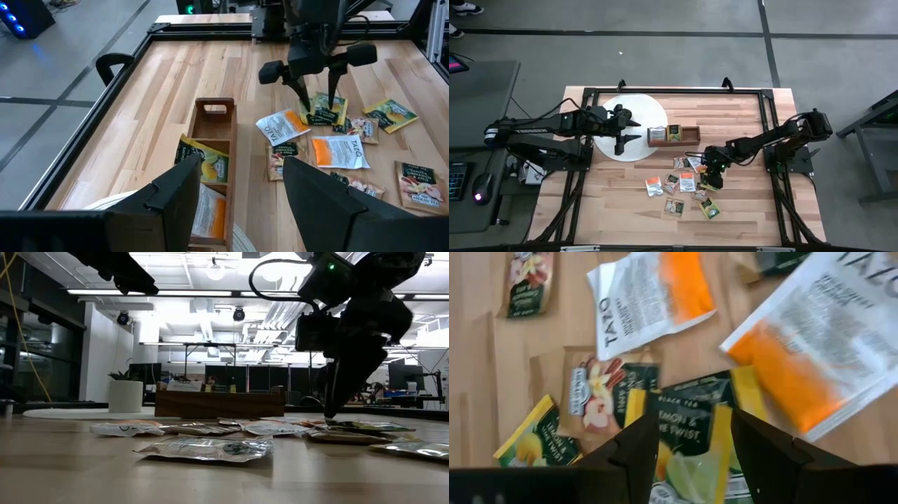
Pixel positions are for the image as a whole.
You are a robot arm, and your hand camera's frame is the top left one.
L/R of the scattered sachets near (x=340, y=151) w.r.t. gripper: right
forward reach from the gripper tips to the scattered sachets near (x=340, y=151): 25 centimeters
